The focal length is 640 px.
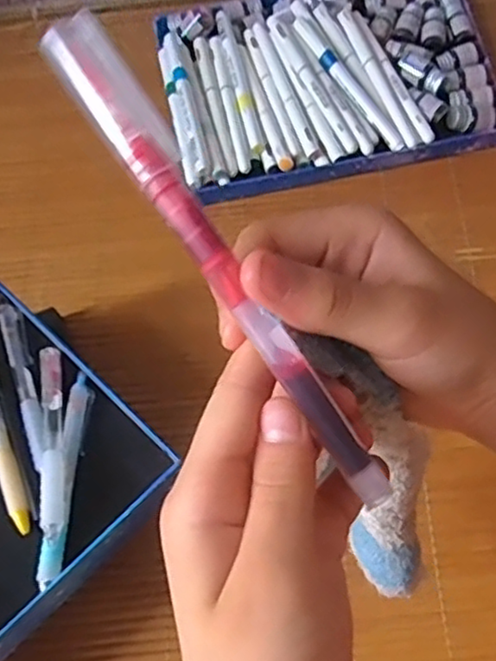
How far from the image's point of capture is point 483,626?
372 mm

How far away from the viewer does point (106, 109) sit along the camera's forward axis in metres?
0.17

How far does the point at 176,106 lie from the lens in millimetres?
584

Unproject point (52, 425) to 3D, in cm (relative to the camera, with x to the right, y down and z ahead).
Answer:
(-11.9, 6.1, 40.6)

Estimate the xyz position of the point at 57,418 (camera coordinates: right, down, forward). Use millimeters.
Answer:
(-117, 57, 410)

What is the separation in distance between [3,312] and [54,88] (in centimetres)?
27.2

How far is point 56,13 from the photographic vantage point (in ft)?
2.27

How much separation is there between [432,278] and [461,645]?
29.5 centimetres

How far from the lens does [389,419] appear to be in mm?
207

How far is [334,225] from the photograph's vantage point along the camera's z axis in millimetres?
187

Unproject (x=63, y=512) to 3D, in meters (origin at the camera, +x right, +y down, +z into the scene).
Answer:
(-0.106, 0.107, 0.373)

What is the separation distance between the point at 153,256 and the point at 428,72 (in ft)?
0.91

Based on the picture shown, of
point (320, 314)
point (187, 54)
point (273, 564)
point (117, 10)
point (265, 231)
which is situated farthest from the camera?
point (117, 10)

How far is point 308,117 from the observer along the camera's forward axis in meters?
0.56

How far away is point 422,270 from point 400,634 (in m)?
0.29

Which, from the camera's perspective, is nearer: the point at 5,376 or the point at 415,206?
the point at 5,376

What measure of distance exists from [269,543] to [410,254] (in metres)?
0.09

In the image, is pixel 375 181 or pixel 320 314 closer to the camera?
pixel 320 314

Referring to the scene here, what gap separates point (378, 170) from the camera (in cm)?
56.5

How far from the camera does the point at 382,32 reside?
1.962 feet

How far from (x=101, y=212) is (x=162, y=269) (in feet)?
0.29

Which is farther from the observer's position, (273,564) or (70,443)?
(70,443)

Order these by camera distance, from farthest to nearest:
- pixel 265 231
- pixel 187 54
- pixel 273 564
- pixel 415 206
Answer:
pixel 187 54
pixel 415 206
pixel 265 231
pixel 273 564
